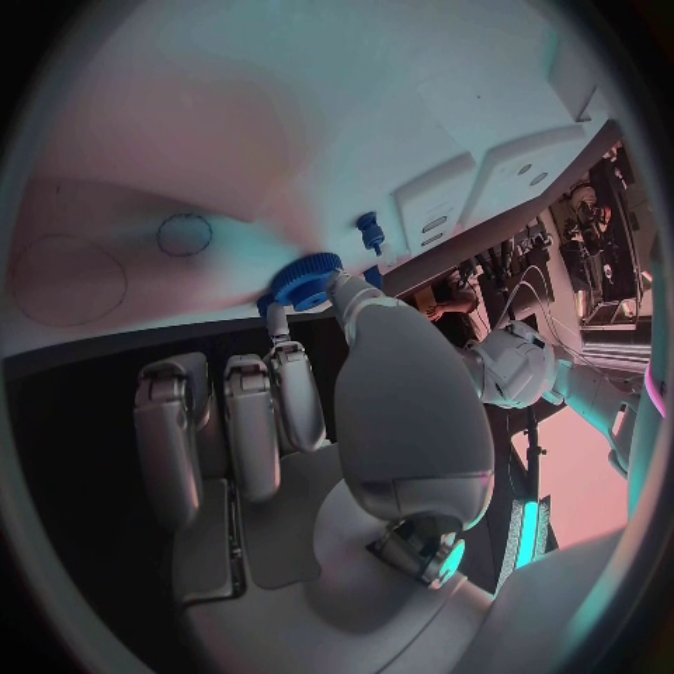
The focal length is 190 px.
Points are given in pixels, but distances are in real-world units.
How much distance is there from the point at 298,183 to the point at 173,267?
6.7 cm

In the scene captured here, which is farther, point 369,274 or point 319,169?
point 369,274

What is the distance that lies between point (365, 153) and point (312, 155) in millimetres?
26

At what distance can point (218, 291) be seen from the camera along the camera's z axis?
11.3 centimetres

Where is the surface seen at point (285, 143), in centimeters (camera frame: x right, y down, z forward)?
(-1.3, -4.4, 4.2)

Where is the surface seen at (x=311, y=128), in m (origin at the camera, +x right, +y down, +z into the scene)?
(-0.006, -0.047, 0.041)

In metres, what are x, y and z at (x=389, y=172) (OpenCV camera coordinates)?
(0.029, -0.065, 0.078)

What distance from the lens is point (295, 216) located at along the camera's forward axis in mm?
86

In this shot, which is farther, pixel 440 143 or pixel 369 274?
pixel 369 274

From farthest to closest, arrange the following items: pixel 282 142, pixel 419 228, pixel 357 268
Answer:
pixel 357 268 → pixel 419 228 → pixel 282 142

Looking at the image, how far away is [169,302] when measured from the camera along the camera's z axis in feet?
0.301

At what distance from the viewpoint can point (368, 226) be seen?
0.110 meters

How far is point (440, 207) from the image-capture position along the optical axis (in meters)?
0.109

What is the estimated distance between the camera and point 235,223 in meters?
0.071

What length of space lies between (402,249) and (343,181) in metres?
0.137

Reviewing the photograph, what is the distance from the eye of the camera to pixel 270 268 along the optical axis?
0.399 feet

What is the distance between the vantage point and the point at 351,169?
6.9cm

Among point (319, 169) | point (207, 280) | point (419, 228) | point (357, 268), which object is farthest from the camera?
point (357, 268)

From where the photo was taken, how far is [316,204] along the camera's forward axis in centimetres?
8.3

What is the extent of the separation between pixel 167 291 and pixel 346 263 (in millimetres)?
142

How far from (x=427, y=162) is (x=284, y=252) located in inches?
3.61

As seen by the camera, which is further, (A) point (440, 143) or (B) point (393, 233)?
(B) point (393, 233)

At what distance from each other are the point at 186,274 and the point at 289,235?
59 mm
